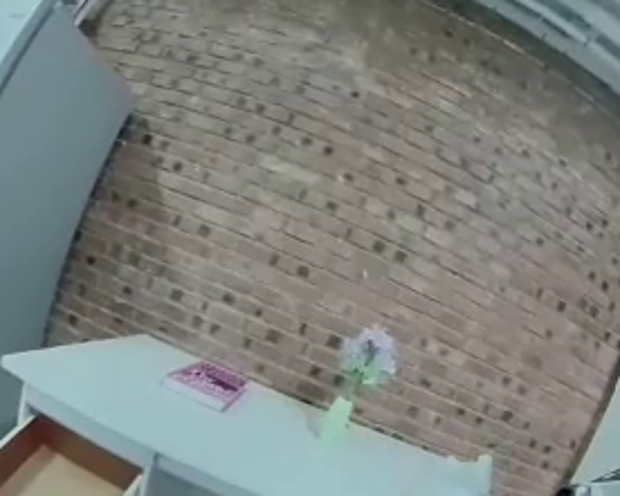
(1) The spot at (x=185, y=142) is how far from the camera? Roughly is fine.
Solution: 4 ft
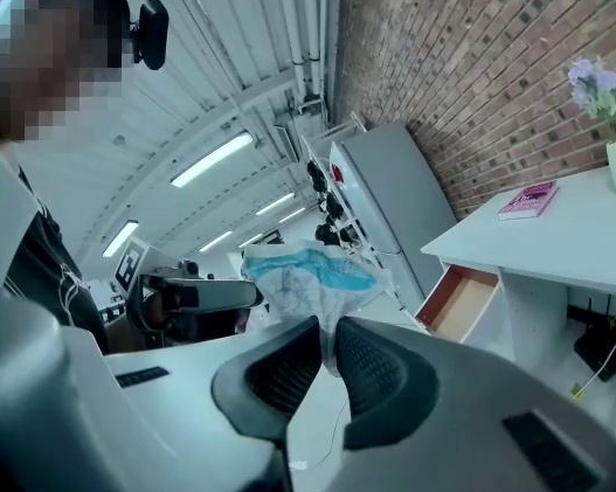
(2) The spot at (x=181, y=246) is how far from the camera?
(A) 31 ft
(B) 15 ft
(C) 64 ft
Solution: (B) 15 ft
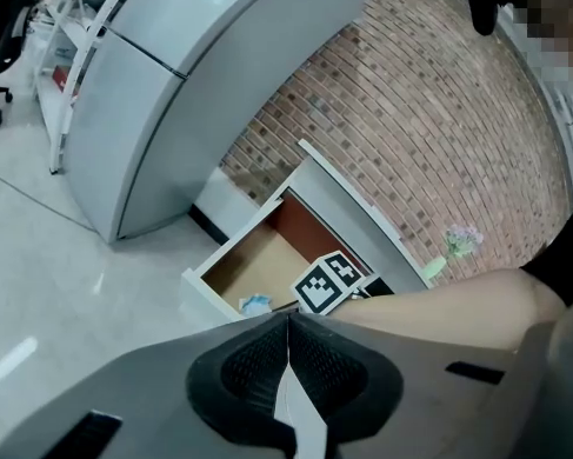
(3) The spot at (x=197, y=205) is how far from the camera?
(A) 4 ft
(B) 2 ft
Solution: (A) 4 ft
